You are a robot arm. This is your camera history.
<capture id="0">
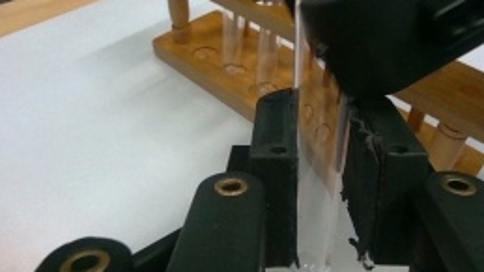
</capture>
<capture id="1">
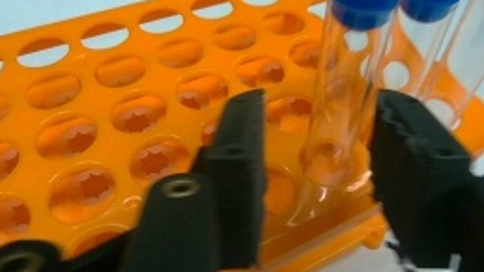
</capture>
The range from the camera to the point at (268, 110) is 13.9 centimetres.
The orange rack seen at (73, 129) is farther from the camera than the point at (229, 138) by 5.5 centimetres.
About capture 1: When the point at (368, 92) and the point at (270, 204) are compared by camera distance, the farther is the point at (270, 204).
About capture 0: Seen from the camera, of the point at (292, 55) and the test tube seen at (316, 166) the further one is the point at (292, 55).
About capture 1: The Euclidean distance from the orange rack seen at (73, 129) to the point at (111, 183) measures 2.6 centimetres.
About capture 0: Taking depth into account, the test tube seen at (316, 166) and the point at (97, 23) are 32.7 centimetres apart.
